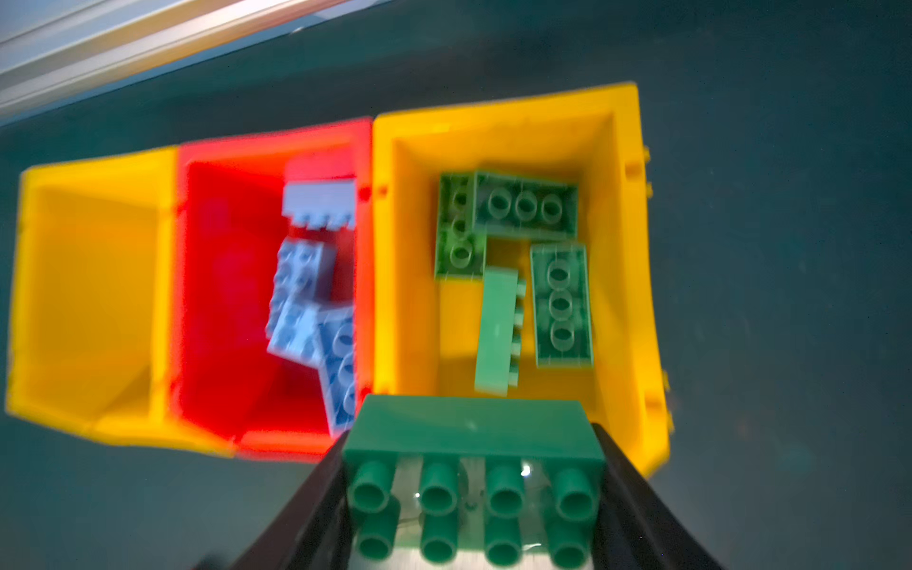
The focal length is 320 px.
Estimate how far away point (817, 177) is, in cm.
18.5
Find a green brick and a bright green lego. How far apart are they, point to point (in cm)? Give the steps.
Green brick: pixel (460, 254), depth ≈ 20.2 cm
Bright green lego: pixel (558, 260), depth ≈ 18.9 cm
Offset across the image ≈ 5.7 cm
Depth offset = 20.2 - 18.9 = 1.3 cm
Distance = sqrt(offset across the image^2 + depth offset^2) = sqrt(5.7^2 + 1.3^2) = 5.8 cm
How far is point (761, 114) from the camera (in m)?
0.192
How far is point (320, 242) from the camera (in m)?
0.239
